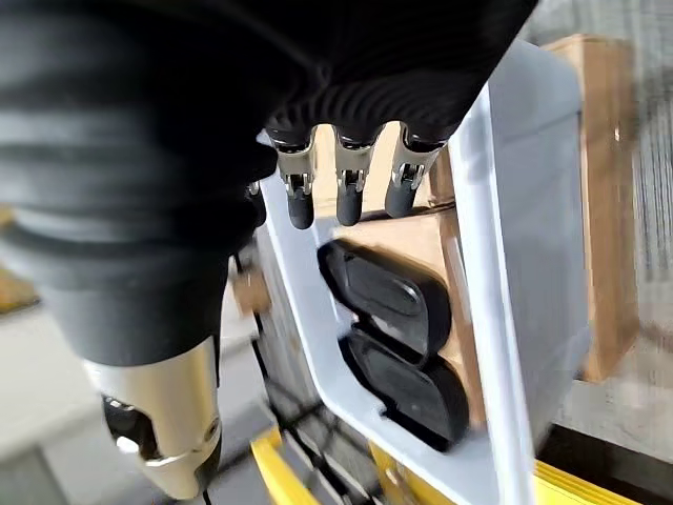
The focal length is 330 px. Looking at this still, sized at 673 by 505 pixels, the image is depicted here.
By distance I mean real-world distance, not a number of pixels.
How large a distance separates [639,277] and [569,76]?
352 mm

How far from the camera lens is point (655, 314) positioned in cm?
51.7

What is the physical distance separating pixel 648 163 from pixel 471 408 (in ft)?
1.377

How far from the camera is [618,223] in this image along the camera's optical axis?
0.457 metres

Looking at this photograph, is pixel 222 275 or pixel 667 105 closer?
pixel 222 275

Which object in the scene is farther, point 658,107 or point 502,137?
point 658,107

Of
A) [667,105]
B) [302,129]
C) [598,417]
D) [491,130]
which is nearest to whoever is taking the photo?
[302,129]

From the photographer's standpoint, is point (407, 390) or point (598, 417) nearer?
point (407, 390)

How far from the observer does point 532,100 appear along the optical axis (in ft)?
0.999

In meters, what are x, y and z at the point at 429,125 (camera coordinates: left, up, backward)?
(-0.032, 0.042, -0.099)

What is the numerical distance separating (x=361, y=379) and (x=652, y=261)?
18.61 inches

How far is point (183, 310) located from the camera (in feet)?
0.212

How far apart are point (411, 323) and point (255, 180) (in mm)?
363

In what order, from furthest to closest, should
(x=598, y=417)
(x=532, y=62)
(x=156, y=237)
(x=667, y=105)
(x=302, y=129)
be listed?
(x=598, y=417) → (x=667, y=105) → (x=532, y=62) → (x=302, y=129) → (x=156, y=237)

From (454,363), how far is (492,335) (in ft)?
0.422

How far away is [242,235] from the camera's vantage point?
6.7 cm

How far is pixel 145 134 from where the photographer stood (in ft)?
0.154

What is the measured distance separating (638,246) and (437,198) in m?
0.409

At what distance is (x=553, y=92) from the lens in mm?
331

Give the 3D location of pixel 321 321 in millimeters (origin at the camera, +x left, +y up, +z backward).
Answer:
(-1, -88, -551)

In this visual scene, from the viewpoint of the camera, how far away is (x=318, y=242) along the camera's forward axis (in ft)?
1.674

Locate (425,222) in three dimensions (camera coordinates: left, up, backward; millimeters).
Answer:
(-109, 48, -345)

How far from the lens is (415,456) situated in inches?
16.64
